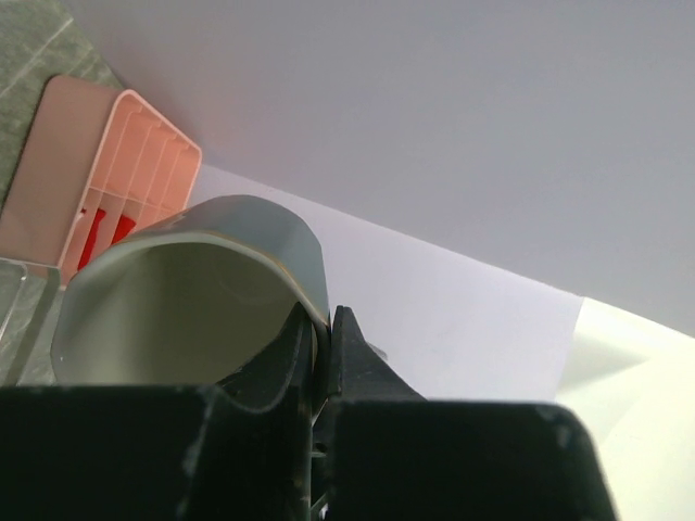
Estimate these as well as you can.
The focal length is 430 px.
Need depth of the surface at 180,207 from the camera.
That's 746 mm.
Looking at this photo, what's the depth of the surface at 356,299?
814 mm or so.
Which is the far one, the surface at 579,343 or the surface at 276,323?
I'd go with the surface at 579,343.
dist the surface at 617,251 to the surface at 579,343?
The distance is about 371 mm.
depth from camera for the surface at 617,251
Around 598 mm.
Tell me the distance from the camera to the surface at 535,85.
Roughly 347 mm.
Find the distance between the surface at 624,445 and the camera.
Roughly 907 mm from the viewpoint.
